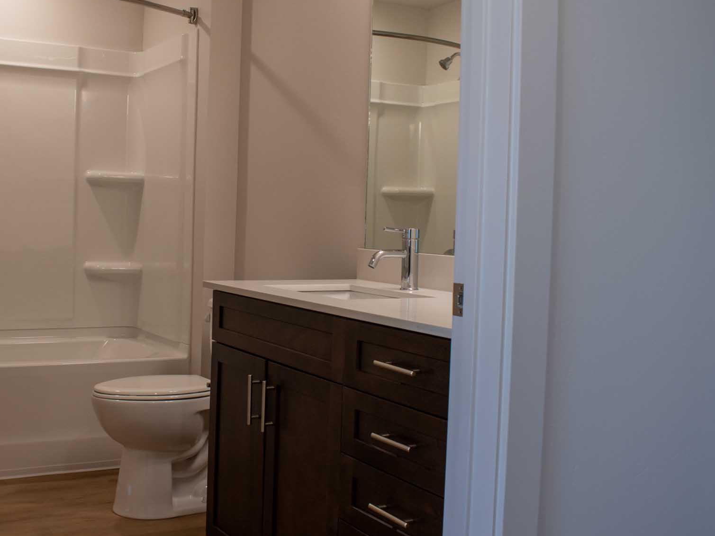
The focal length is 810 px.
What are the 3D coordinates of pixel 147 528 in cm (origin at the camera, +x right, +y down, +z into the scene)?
(-74, 92, 282)

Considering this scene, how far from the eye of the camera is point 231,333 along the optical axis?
7.97ft

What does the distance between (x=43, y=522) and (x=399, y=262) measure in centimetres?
156

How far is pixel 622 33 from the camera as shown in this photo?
1459 millimetres

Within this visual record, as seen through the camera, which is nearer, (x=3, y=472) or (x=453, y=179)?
(x=453, y=179)

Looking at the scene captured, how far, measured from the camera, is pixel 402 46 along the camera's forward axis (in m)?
2.58

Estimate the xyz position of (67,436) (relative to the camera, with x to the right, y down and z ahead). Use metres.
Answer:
(-1.25, 0.73, 3.43)

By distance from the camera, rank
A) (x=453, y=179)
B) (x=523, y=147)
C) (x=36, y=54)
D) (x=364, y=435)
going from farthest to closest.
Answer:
(x=36, y=54) > (x=453, y=179) > (x=364, y=435) > (x=523, y=147)

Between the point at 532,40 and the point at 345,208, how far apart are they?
5.19ft

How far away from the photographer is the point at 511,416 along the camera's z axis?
1325 millimetres

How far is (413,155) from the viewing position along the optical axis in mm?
2568

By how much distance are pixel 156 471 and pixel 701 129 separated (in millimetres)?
2195

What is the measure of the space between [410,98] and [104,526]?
71.1 inches

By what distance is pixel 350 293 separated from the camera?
2.53m

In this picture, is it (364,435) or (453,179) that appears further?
(453,179)

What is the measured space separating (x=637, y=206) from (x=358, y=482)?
844 mm

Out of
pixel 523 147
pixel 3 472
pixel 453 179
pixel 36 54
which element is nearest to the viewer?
pixel 523 147

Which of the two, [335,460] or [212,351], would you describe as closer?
[335,460]

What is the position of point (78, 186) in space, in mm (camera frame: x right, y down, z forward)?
(-1486, -433, 4197)

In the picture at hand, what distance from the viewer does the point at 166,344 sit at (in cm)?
398

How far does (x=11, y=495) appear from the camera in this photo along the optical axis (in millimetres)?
3072

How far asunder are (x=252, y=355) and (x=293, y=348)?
0.24 m

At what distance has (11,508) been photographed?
2930 millimetres
